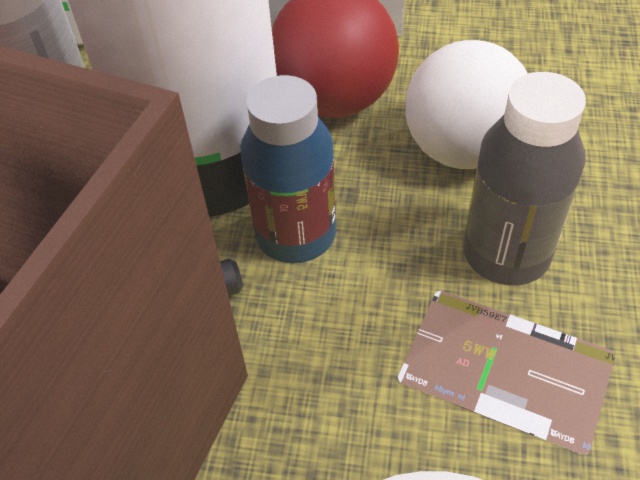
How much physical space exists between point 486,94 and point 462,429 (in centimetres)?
15.8

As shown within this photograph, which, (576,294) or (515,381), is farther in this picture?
(576,294)

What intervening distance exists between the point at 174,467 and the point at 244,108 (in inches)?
6.52

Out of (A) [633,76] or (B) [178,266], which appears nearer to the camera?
(B) [178,266]

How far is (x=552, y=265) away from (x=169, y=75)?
0.20m

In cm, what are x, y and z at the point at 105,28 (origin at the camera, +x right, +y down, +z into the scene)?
(-8.9, -8.7, 31.6)

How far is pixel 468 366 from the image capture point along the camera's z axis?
34.6 cm

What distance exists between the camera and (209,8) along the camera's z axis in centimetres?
31.1

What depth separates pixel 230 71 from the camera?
341mm

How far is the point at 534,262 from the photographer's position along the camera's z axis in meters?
0.36

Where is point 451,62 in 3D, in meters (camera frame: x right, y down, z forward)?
(0.065, -0.088, 0.377)

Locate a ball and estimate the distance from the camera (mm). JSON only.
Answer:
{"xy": [459, 99], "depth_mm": 371}

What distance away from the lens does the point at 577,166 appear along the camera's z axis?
0.32 m

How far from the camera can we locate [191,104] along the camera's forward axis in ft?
1.13

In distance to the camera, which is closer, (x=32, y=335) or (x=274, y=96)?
(x=32, y=335)

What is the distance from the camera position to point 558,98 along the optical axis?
0.999ft

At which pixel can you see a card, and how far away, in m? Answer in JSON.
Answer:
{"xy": [510, 371], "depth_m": 0.344}

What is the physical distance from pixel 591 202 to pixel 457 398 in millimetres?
138

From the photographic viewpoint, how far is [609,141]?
1.407 ft
